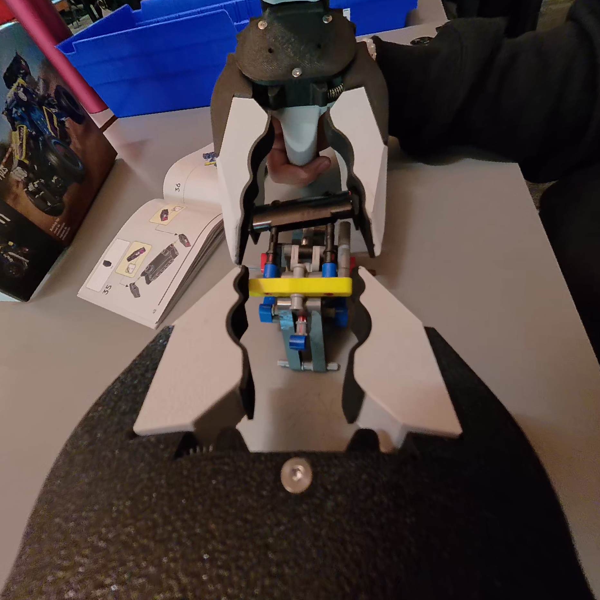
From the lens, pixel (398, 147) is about 11.0 inches away.
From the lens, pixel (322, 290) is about 5.1 inches away.
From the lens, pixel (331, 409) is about 6.2 inches away.
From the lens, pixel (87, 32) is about 16.2 inches away.
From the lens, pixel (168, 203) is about 11.0 inches away.
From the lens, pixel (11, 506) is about 6.2 inches away.
